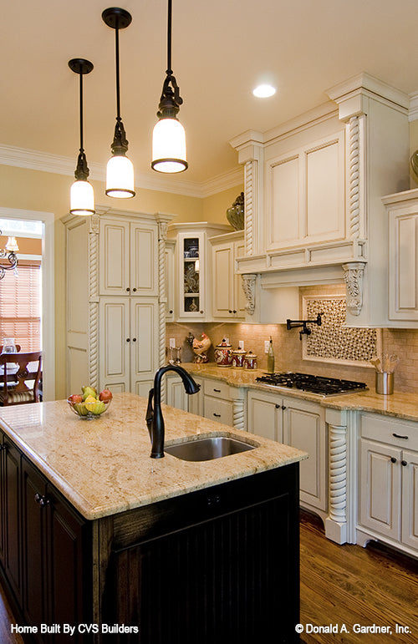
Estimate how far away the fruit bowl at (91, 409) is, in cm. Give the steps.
Opposite edges: (69, 407), (109, 403)
Real size ≈ 21.9 cm
Size in pixels = √((109 − 69)² + (407 − 403)²) = 40 px
Focal length ≈ 440 px
Distance = focal length × real size ÷ size in pixels = 440 × 21.9 ÷ 40 = 240.9 cm
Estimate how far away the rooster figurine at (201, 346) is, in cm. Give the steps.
Opposite edges: (203, 333), (203, 363)
Real size ≈ 34.5 cm
Size in pixels = 363 − 333 = 30 px
Distance = focal length × real size ÷ size in pixels = 440 × 34.5 ÷ 30 = 506.0 cm
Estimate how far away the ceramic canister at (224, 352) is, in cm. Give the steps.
Opposite edges: (224, 338), (223, 366)
Real size ≈ 29.8 cm
Size in pixels = √((224 − 223)² + (366 − 338)²) = 28 px
Distance = focal length × real size ÷ size in pixels = 440 × 29.8 ÷ 28 = 468.3 cm
